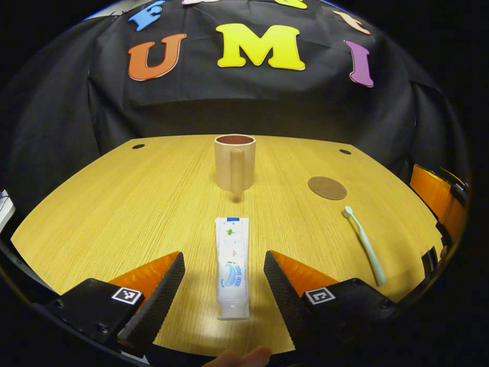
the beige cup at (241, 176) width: 0.069 metres.
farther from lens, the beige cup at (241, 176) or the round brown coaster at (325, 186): The round brown coaster.
